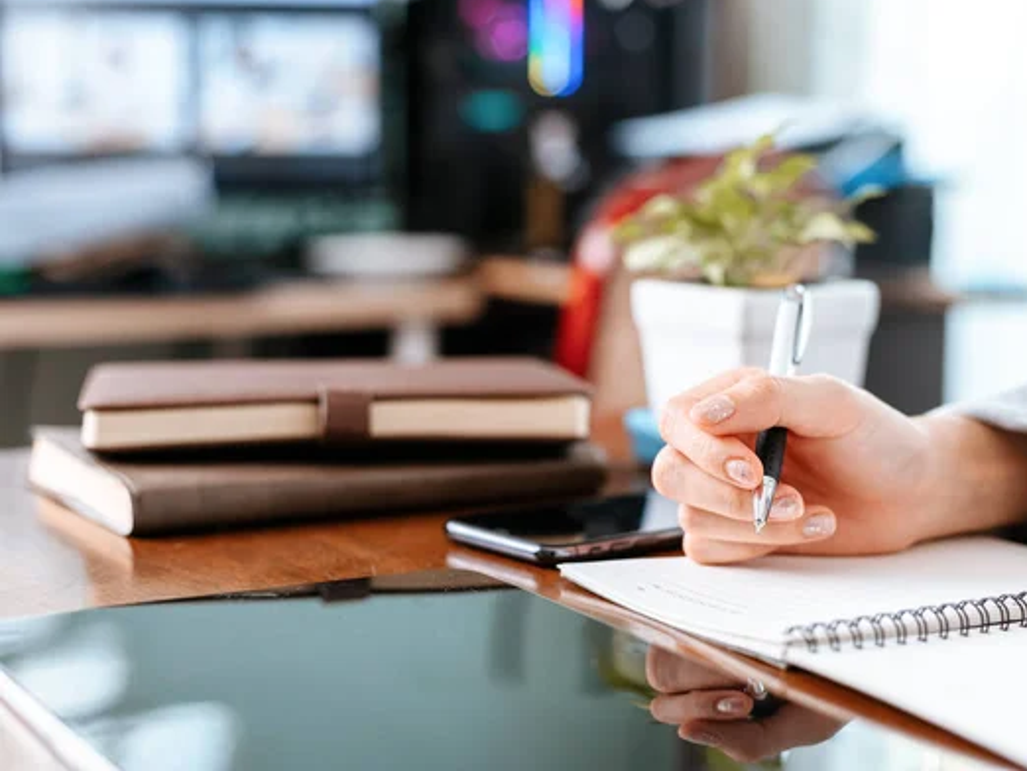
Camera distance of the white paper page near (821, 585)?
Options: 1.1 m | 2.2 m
1.1 m
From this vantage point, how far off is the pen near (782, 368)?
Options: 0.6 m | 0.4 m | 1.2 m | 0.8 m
1.2 m
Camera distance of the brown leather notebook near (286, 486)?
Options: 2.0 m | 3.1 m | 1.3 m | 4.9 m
1.3 m
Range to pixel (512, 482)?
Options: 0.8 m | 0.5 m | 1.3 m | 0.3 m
1.3 m
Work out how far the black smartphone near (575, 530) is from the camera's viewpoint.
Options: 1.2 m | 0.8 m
1.2 m
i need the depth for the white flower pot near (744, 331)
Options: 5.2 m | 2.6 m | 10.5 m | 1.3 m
1.3 m
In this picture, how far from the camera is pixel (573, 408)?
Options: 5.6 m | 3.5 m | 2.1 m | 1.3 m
1.3 m
